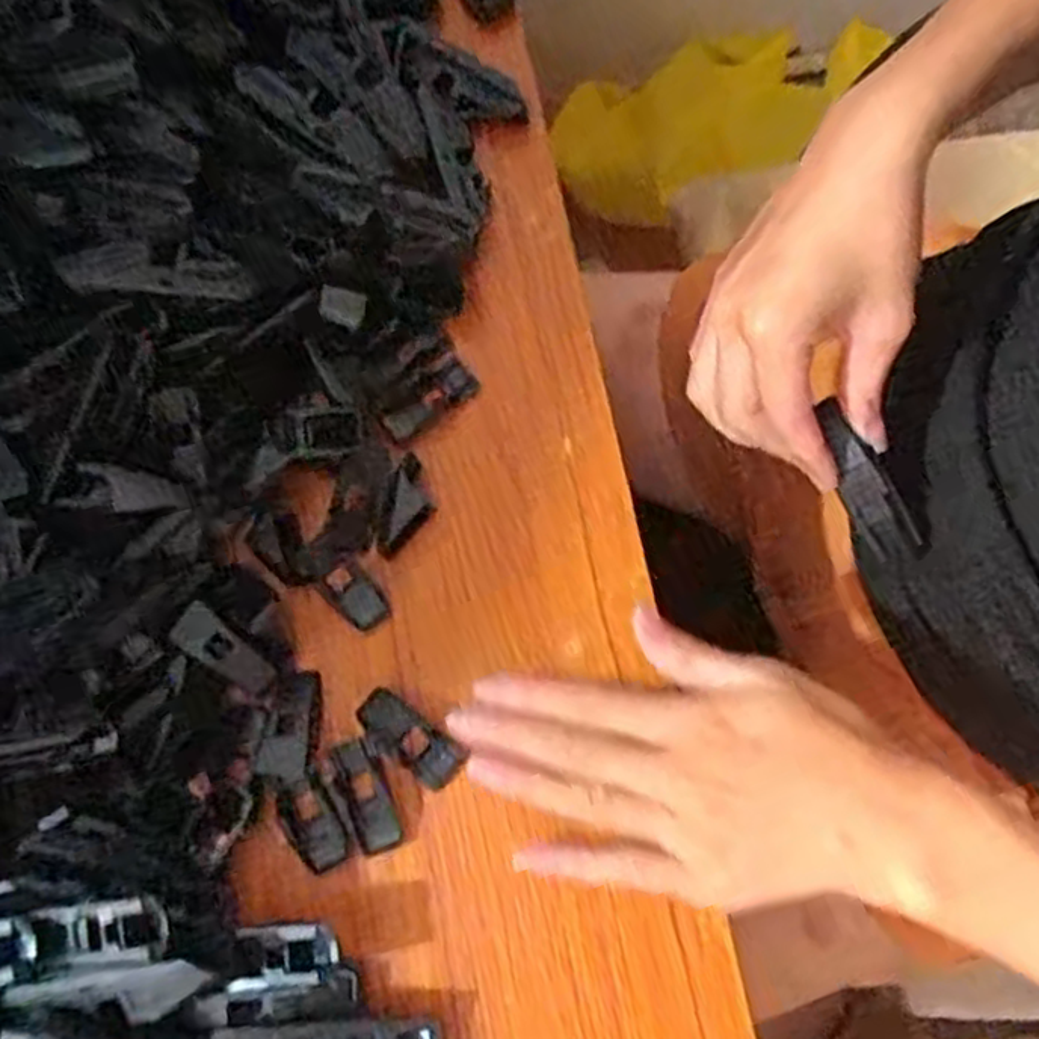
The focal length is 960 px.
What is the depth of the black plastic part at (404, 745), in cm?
35.1
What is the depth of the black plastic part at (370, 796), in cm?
34.4
